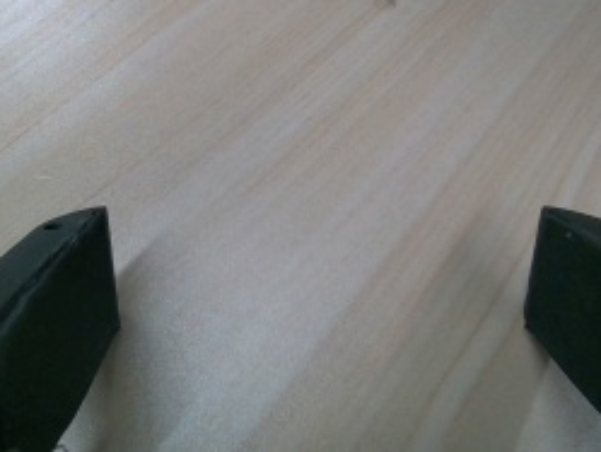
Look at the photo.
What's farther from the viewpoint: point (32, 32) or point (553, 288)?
Point (32, 32) is the farther one.
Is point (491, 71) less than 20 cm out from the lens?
Yep
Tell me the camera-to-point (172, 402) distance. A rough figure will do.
It's roughly 10 cm from the lens.
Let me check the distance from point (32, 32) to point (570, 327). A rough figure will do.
That's roughly 14 cm.
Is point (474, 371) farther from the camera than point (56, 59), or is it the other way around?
It would be point (56, 59).
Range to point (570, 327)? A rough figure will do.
It's 8 cm away.
